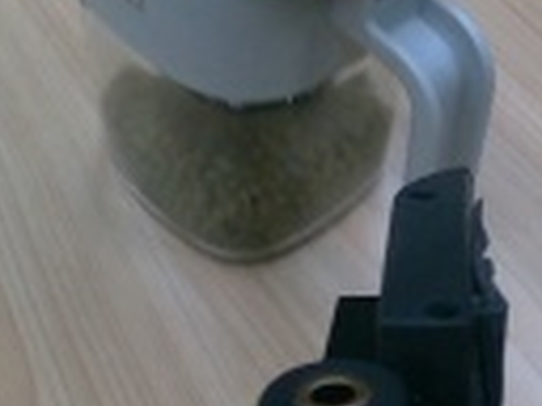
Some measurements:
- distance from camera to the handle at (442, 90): 198 millimetres.
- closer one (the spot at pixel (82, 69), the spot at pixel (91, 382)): The spot at pixel (91, 382).
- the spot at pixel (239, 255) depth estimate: 263 millimetres.
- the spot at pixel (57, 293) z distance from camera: 262 millimetres.
